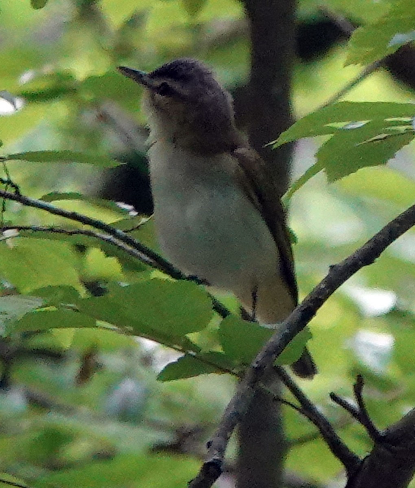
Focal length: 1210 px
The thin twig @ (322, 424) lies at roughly 38 centimeters from the camera.
